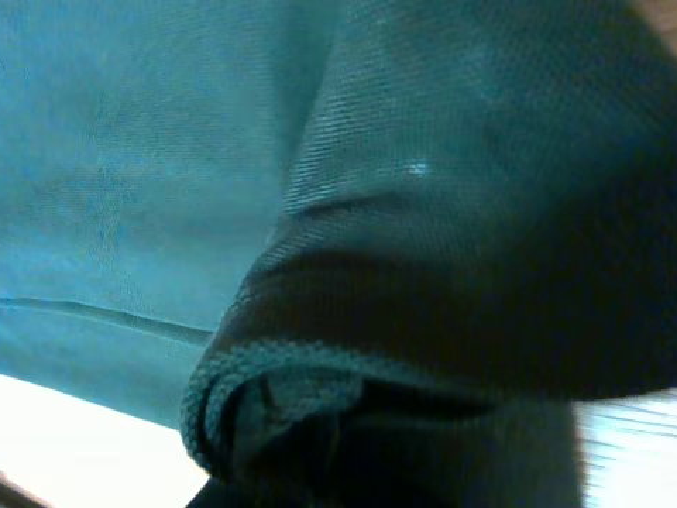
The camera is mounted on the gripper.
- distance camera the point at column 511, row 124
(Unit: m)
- 0.082 m
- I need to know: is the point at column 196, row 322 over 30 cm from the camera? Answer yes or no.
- no
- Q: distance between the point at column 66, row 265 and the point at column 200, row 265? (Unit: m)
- 0.061 m
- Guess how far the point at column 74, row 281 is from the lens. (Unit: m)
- 0.160 m
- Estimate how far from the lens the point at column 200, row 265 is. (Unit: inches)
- 5.2 in
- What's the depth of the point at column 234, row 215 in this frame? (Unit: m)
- 0.122 m
